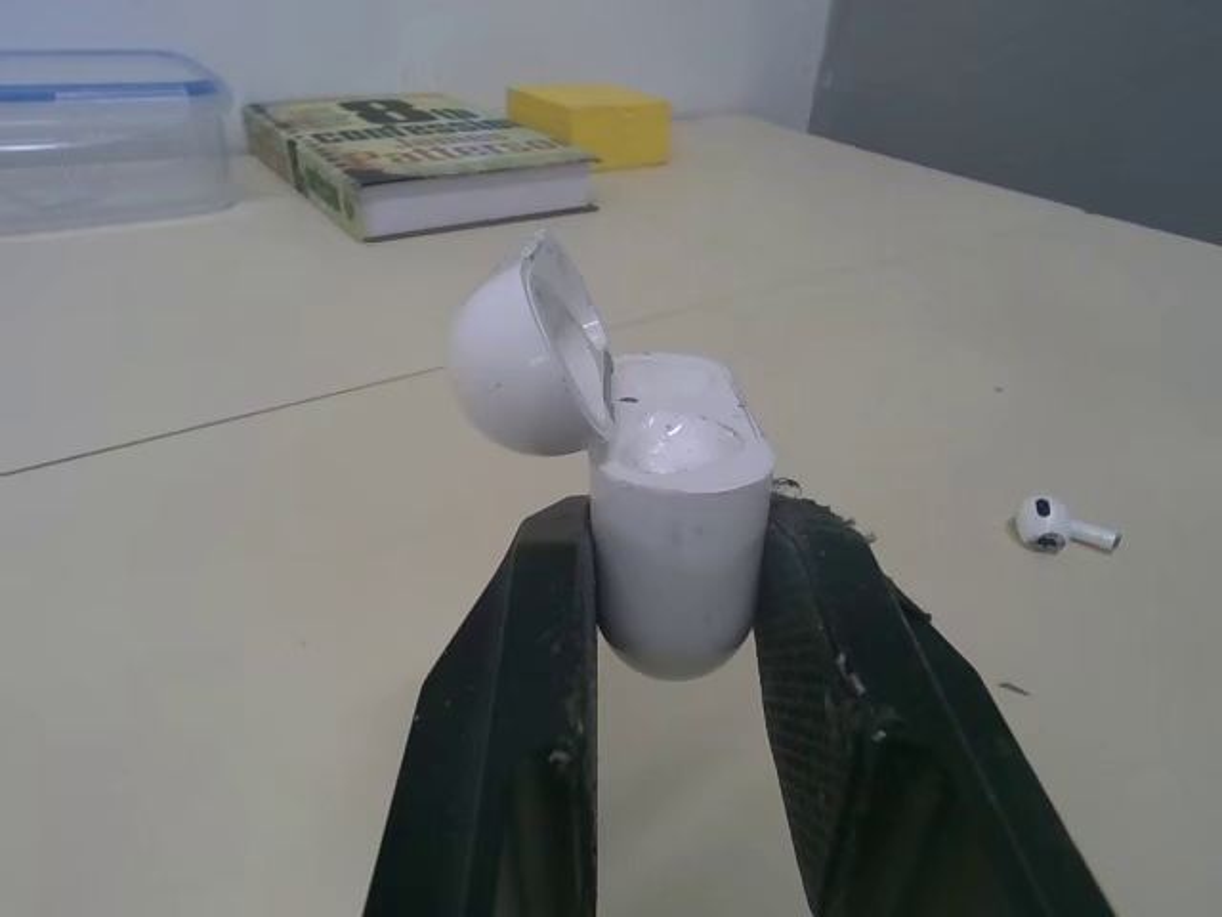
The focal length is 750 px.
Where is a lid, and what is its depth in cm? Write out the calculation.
Position in the image: (527, 339)
Edges: (492, 277), (571, 451)
Apparent size = sqrt((571 - 492)^2 + (451 - 277)^2) = 191 px
True size: about 2.0 cm
Distance = focal length * true size / apparent size = 750 * 2.0 / 191 = 7.9 cm
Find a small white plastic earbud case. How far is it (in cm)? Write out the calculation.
Position in the image: (680, 457)
Edges: (514, 259), (747, 632)
Apparent size = sqrt((747 - 514)^2 + (632 - 259)^2) = 440 px
True size: about 4.8 cm
Distance = focal length * true size / apparent size = 750 * 4.8 / 440 = 8.2 cm
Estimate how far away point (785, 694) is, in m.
0.075
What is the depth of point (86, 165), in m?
0.410
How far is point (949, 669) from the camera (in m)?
0.065
